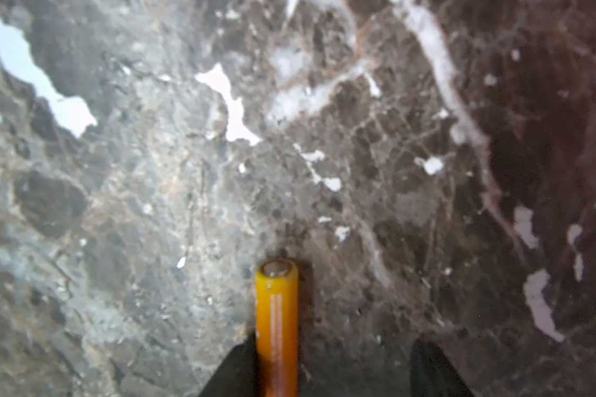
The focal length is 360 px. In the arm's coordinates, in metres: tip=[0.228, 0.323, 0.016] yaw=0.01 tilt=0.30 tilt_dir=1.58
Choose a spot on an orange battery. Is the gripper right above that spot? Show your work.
Orange battery: at (277, 275)
Where the gripper would land: (327, 355)
Offset right in the picture ≈ -0.012 m
Offset up in the picture ≈ 0.026 m
Picture right, in the arm's axes = (cos(yaw), sin(yaw)) = (cos(0.01), sin(0.01)) = (1.000, 0.010)
Picture up, in the arm's axes = (-sin(yaw), cos(yaw)) = (-0.010, 1.000)
Move = offset right × picture right + offset up × picture up = -0.012 × (1.000, 0.010) + 0.026 × (-0.010, 1.000) = (-0.012, 0.026) m
Goal = tip + move = (0.228, 0.323) + (-0.012, 0.026) = (0.216, 0.349) m
Distance to move = √((-0.012)² + 0.026²) = 0.029 m
Lined up (within 0.02 m)? 0.029 ≥ 0.02, so no
